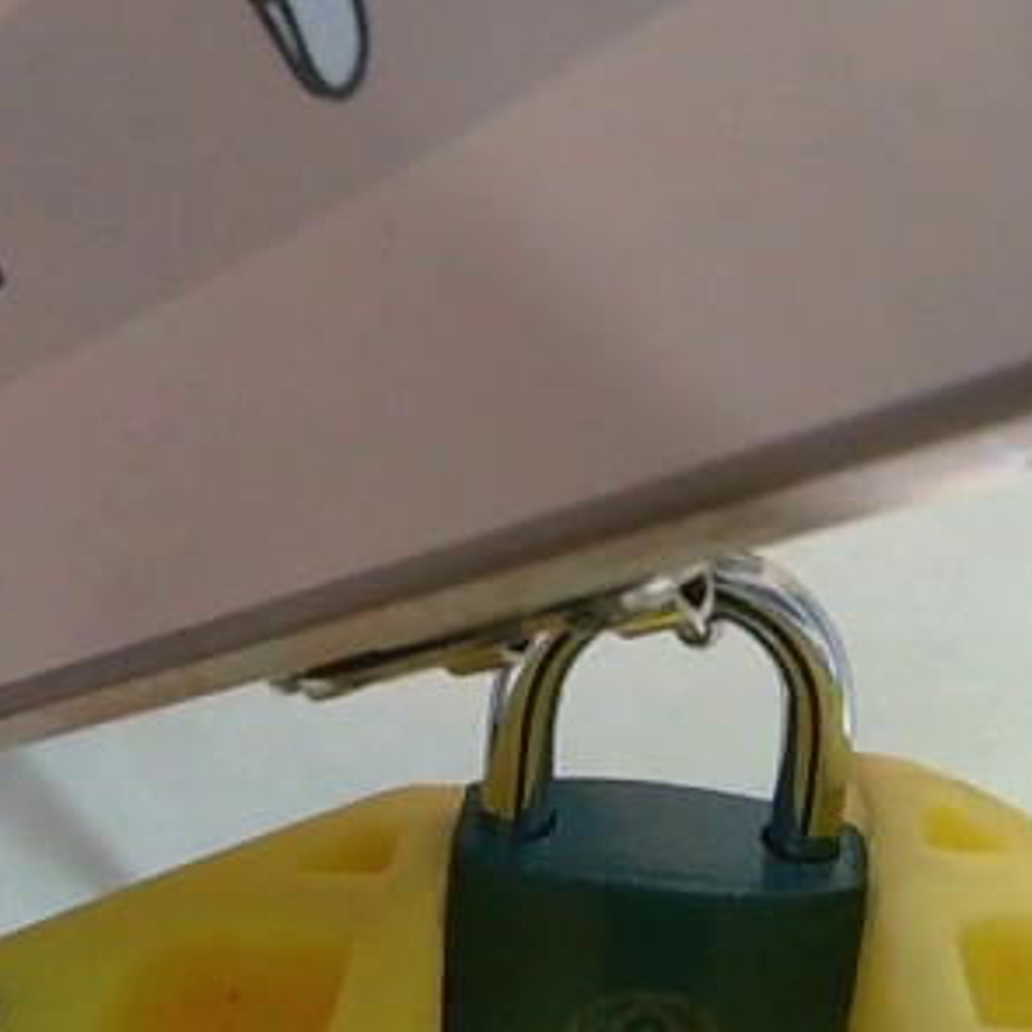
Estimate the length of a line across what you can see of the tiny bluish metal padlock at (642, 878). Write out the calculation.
Real span ≈ 2.4 cm
Endpoints: (449, 878), (865, 878)
Span in the image = 865 - 449 = 416 px
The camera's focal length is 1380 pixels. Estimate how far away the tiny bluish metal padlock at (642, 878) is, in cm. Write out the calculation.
Depth = focal length × real span / span in the image = 1380 × 2.4 / 416 = 8.0 cm
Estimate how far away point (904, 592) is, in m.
0.135
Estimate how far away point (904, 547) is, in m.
0.134
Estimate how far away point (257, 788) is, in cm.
18.6
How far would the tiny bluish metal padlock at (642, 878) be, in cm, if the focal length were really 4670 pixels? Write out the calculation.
Depth = focal length × real span / span in the image = 4670 × 2.4 / 416 = 26.9 cm
